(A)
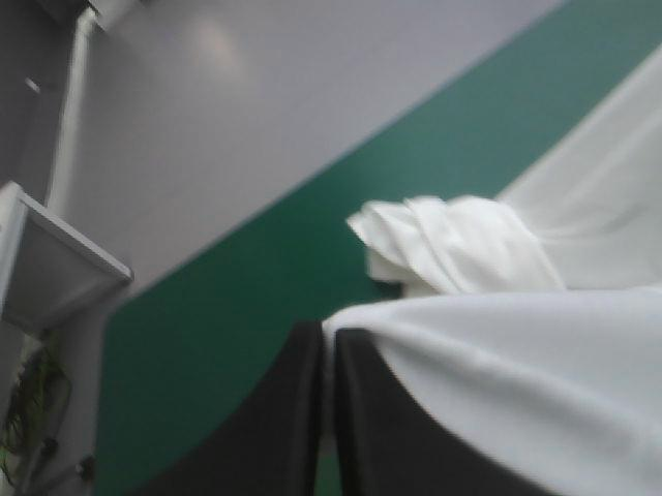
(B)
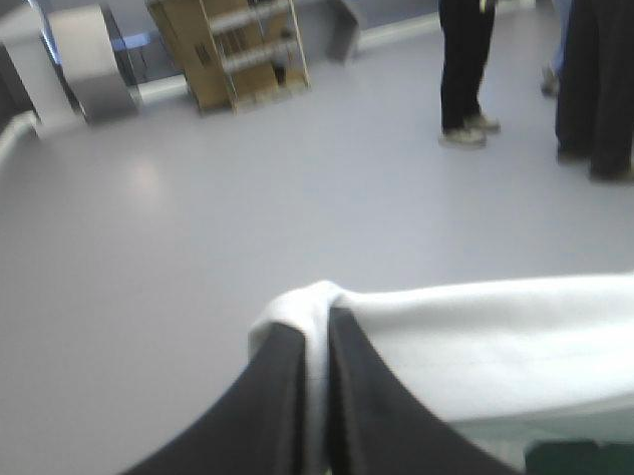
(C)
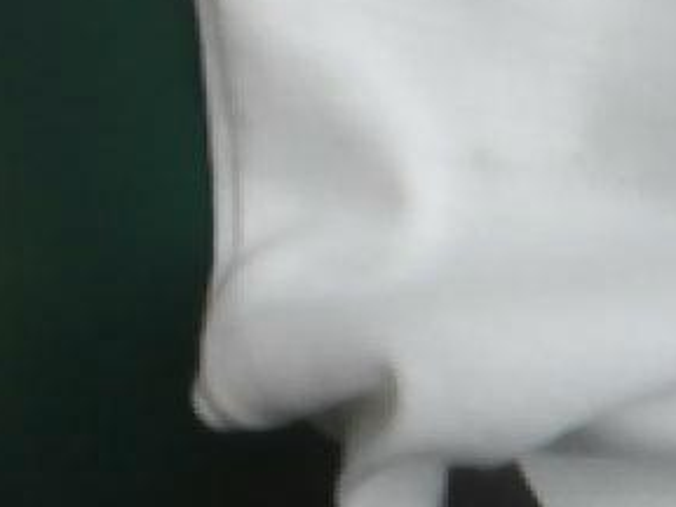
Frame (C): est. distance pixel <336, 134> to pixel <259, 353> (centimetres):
2
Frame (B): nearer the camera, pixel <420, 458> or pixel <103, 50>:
pixel <420, 458>
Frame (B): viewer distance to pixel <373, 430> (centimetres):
7
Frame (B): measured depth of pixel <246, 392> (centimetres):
8
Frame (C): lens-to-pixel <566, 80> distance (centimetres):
12
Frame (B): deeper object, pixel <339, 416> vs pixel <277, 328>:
pixel <277, 328>
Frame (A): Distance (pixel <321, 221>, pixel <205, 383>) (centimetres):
23
